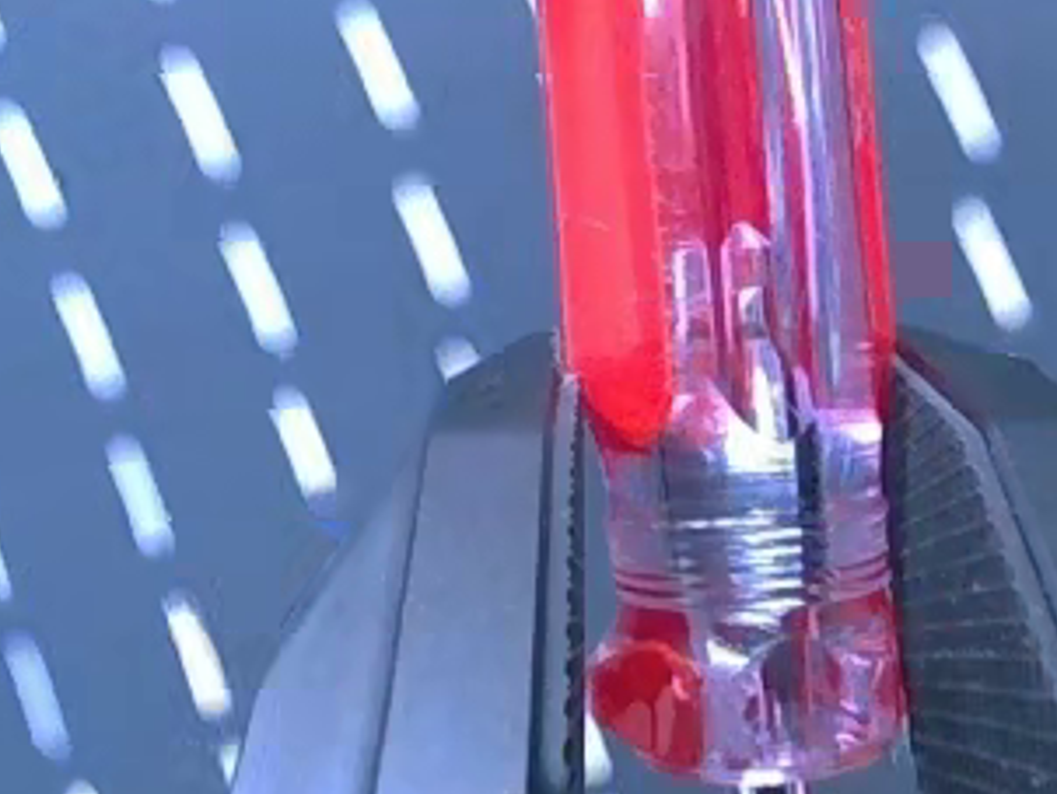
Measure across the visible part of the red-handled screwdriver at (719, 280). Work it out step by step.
Actual size ≈ 2.2 cm
Edges: (563, 292), (884, 268)
Apparent size = √((884 − 563)² + (292 − 268)²) = 322 px
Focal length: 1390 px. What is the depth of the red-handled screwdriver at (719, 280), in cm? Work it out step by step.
Distance = focal length × actual size / apparent size = 1390 × 2.2 / 322 = 9.5 cm
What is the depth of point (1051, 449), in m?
0.08
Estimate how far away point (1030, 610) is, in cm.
6.7
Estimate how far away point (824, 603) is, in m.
0.09
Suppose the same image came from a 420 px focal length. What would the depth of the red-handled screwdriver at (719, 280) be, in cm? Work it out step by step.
Distance = focal length × actual size / apparent size = 420 × 2.2 / 322 = 2.9 cm
